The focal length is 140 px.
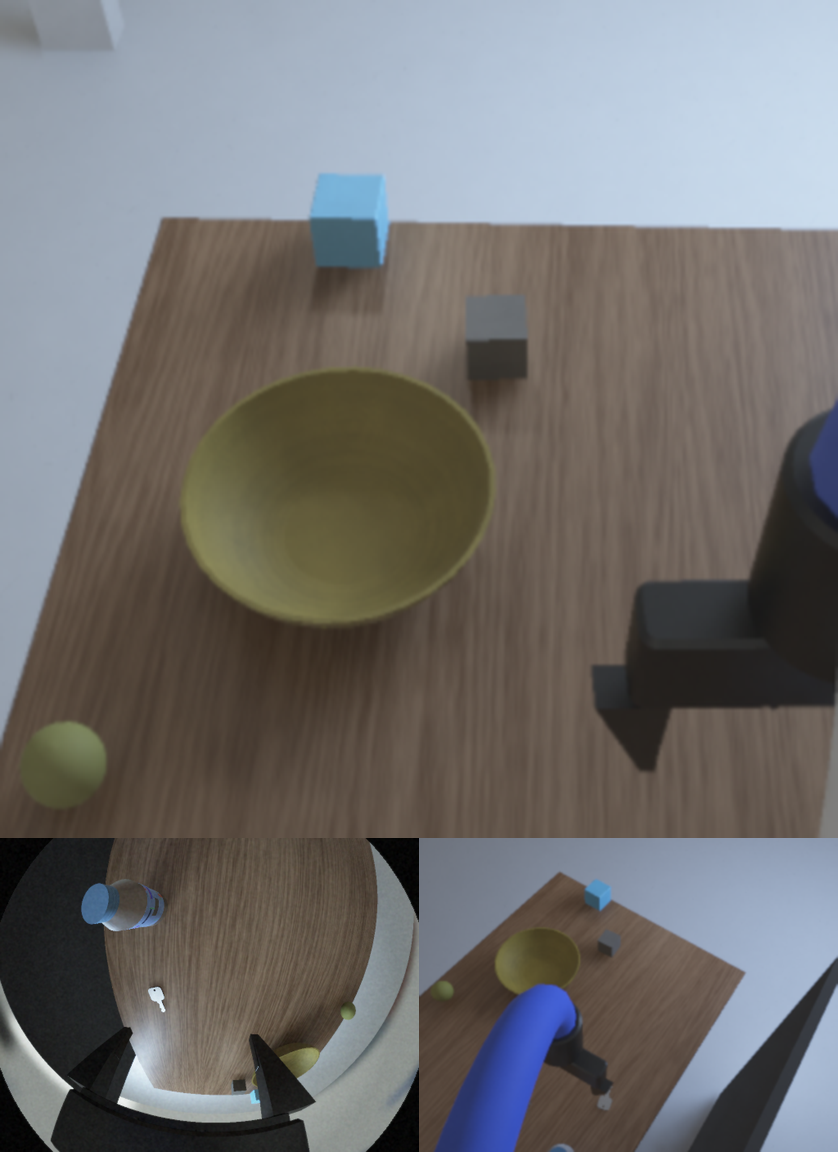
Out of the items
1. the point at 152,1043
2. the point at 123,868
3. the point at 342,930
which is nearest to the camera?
the point at 123,868

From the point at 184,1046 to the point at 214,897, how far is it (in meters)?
0.270

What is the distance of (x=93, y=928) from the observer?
0.773ft

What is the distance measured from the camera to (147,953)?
178 mm

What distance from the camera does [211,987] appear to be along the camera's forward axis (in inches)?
8.08

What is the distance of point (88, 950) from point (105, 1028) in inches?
9.54

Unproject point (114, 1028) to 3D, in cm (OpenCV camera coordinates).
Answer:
(-32.8, 11.4, 38.6)

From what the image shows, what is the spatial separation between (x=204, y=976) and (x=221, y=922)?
79mm

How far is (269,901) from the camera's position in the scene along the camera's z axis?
0.459 feet

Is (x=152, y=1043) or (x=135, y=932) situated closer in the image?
(x=135, y=932)

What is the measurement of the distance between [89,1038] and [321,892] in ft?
1.924

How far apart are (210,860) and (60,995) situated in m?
0.358

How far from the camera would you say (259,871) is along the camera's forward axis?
11.9cm

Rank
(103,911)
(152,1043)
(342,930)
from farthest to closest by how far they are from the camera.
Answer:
(152,1043), (342,930), (103,911)

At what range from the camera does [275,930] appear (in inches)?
6.29

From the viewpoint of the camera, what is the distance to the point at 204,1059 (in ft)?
0.978

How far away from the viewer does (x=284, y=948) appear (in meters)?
0.171

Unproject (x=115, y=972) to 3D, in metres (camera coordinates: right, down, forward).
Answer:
(-0.156, -0.039, 0.191)

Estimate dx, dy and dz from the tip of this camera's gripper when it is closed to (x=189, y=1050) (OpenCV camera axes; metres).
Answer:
(-0.024, 0.088, 0.169)

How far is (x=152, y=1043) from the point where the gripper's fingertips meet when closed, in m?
0.207

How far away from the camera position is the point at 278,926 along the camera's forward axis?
0.157 m

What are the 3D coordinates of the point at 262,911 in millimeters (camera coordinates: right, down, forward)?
(70, -109, 148)

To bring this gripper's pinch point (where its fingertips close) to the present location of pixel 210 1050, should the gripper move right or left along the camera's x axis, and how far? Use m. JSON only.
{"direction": "right", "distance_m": 0.022}

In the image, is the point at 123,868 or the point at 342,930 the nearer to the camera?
the point at 123,868

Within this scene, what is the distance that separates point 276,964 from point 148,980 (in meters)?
0.197

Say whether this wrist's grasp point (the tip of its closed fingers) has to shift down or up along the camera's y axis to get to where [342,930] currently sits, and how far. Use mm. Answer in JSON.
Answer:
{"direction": "up", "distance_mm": 150}

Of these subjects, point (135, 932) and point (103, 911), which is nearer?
point (103, 911)
